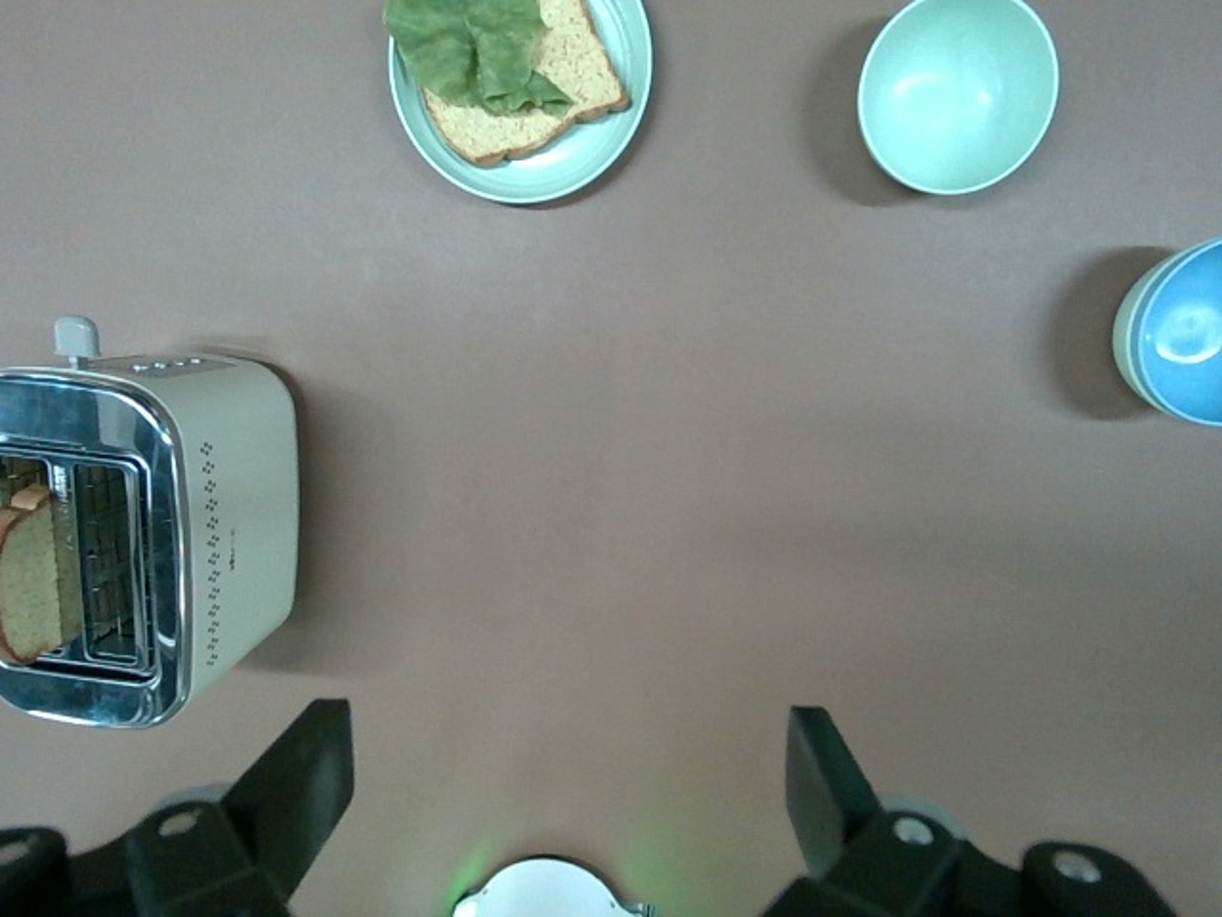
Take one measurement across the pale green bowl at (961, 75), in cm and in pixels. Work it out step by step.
Actual span ≈ 13.2 cm
Edge pixels: (860, 97), (1056, 97)
Span in the image = 1056 − 860 = 196 px
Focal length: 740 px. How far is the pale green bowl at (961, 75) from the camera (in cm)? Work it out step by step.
Distance = focal length × actual span / span in the image = 740 × 13.2 / 196 = 49.8 cm
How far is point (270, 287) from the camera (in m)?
0.620
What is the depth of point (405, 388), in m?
0.631
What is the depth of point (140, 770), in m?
0.731
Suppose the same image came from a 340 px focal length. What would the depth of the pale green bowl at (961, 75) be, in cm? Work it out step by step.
Distance = focal length × actual span / span in the image = 340 × 13.2 / 196 = 22.9 cm
